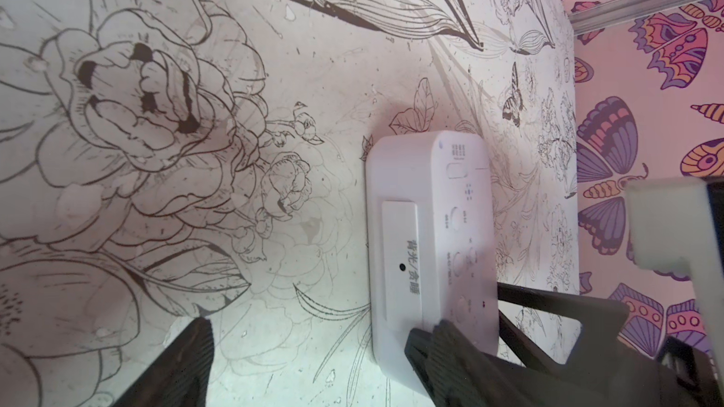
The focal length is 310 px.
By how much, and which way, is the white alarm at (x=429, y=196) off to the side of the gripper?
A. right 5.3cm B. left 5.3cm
A
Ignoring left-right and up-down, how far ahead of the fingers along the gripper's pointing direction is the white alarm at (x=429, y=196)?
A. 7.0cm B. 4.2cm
A
